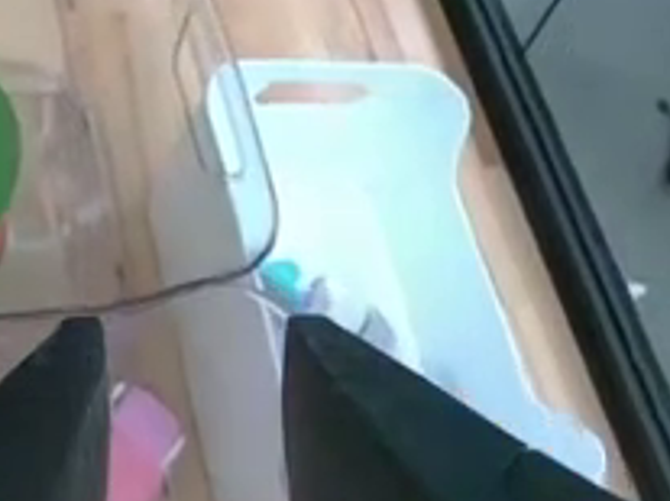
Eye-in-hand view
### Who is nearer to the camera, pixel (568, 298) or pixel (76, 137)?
pixel (76, 137)

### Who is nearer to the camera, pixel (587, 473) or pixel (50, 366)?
pixel (50, 366)

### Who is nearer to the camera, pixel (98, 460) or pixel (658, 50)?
pixel (98, 460)

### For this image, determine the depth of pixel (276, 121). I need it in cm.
49.0 cm

